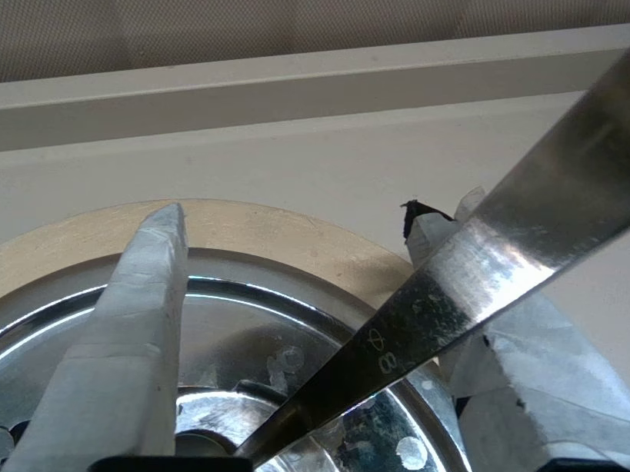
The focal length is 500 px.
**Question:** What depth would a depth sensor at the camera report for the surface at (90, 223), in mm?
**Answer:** 196 mm.

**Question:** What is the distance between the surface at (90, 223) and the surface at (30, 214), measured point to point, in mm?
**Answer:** 30 mm.

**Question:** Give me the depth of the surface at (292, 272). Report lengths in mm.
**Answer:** 197 mm.

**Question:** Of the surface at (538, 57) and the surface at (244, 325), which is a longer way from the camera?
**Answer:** The surface at (538, 57).

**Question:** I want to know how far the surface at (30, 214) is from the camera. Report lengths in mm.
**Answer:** 201 mm.

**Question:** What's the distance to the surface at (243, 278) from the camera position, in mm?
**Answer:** 194 mm.

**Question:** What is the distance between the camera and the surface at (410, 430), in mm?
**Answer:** 164 mm.

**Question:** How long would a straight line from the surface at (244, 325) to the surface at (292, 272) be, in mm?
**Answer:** 29 mm.

